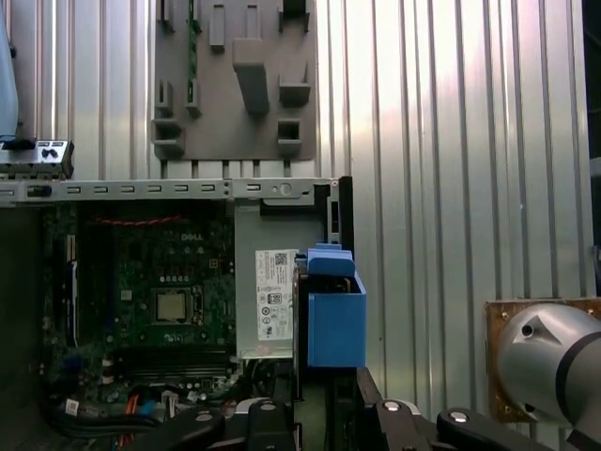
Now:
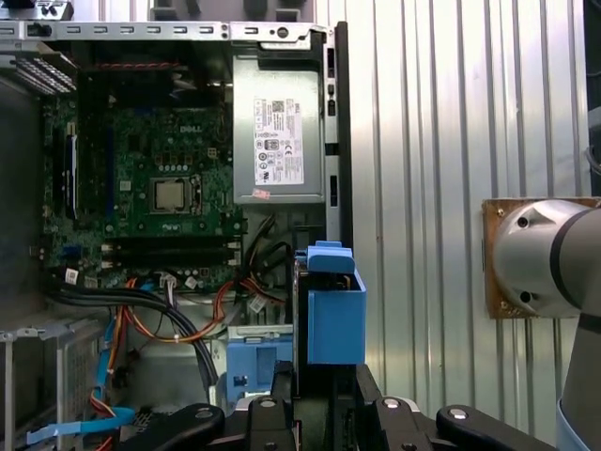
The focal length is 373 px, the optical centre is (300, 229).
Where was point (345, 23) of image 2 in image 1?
[349, 178]
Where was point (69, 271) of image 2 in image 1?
[69, 401]
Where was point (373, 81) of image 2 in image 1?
[376, 181]
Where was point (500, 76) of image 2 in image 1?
[504, 174]
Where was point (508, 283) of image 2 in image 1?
[512, 392]
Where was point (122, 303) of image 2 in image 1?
[123, 431]
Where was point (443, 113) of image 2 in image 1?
[447, 213]
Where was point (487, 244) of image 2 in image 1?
[491, 348]
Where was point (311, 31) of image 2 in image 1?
[314, 186]
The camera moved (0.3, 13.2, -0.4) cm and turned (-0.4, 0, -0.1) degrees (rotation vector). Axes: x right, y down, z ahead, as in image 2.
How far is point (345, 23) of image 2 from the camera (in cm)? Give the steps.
Match in image 1: (349, 178)
Lens distortion: small
With the camera's turn undone = (349, 178) rotated by (0.4, 0, 0.1) degrees = (349, 175)
Parallax in y = 175 - 23 = 152 px
Pixels from centre = 175 - 229 = -54 px
Depth = (focal length · move down - pixels from centre · move ahead) / parallax = (373 · 13.2 - (-54) · (-0.4)) / 152 = (4923.6 - 21.6) / 152 = 4902 / 152 = 32.2 cm
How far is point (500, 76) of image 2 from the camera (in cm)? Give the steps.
Match in image 1: (504, 174)
Lens distortion: small
With the camera's turn undone = (504, 174) rotated by (0.4, 0, 0.1) degrees = (504, 172)
Parallax in y = 172 - 76 = 96 px
Pixels from centre = 172 - 229 = -57 px
Depth = (focal length · move down - pixels from centre · move ahead) / parallax = (373 · 13.2 - (-57) · (-0.4)) / 96 = (4923.6 - 22.8) / 96 = 4900.8 / 96 = 51.1 cm
